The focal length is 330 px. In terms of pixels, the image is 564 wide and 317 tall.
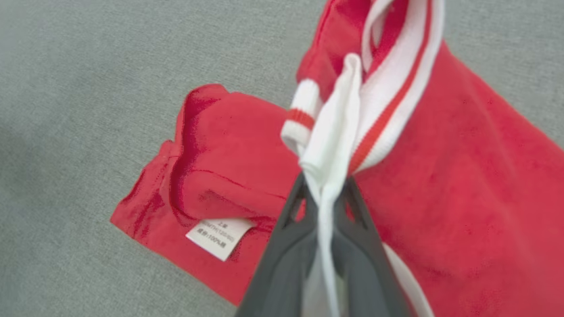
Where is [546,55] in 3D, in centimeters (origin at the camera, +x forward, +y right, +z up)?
(19.0, 17.0, 6.7)

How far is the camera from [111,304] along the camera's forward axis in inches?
8.72

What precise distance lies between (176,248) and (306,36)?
17.3 centimetres

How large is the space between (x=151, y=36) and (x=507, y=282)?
319 millimetres

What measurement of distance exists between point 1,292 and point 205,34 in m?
0.246

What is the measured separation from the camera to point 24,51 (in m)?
0.360

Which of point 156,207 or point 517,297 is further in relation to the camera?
point 156,207

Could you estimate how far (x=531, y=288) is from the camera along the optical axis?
132 mm

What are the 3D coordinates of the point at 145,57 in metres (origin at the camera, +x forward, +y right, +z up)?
(0.294, -0.114, 0.085)

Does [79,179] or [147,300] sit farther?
[79,179]

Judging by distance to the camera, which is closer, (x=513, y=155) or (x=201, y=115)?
(x=513, y=155)

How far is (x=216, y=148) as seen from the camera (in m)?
0.196

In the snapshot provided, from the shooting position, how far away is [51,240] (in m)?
0.257

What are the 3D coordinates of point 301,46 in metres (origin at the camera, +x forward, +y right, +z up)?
(0.248, 0.015, 0.084)

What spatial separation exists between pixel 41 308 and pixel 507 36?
36.8 cm

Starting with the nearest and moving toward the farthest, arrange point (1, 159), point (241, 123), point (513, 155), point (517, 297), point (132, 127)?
point (517, 297)
point (513, 155)
point (241, 123)
point (132, 127)
point (1, 159)

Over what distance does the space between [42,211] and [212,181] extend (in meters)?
0.173

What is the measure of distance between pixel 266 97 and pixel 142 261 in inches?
5.31

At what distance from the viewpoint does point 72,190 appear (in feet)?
0.868

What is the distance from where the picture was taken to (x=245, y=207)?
0.570ft

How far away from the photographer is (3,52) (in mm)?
372

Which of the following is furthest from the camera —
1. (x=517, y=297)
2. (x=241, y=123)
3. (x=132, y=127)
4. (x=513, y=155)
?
(x=132, y=127)

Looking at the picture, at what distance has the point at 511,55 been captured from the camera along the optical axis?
0.647ft
